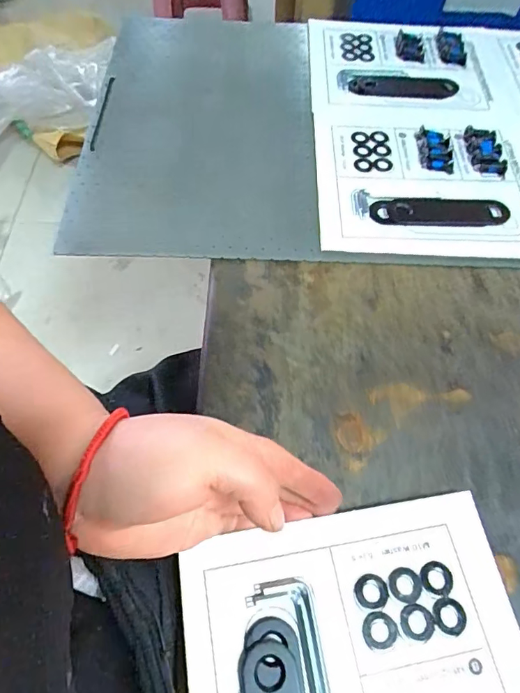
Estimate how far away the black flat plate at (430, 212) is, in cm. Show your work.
Endpoints: (369, 211), (509, 215)
Physical size ≈ 12.9 cm
Size in the image = √((509 − 369)² + (215 − 211)²) = 140 px
Focal length ≈ 460 px
Depth = focal length × physical size / size in the image = 460 × 12.9 / 140 = 42.4 cm
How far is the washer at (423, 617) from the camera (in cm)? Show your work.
Endpoints: (417, 604), (417, 641)
Physical size ≈ 2.1 cm
Size in the image = 641 − 604 = 37 px
Depth = focal length × physical size / size in the image = 460 × 2.1 / 37 = 26.1 cm
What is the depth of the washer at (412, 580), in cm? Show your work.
Endpoints: (405, 567), (405, 603)
Physical size ≈ 2.1 cm
Size in the image = 603 − 567 = 36 px
Depth = focal length × physical size / size in the image = 460 × 2.1 / 36 = 26.8 cm
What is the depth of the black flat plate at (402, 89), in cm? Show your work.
Endpoints: (347, 84), (458, 89)
Physical size ≈ 12.8 cm
Size in the image = √((458 − 347)² + (89 − 84)²) = 111 px
Depth = focal length × physical size / size in the image = 460 × 12.8 / 111 = 53.0 cm
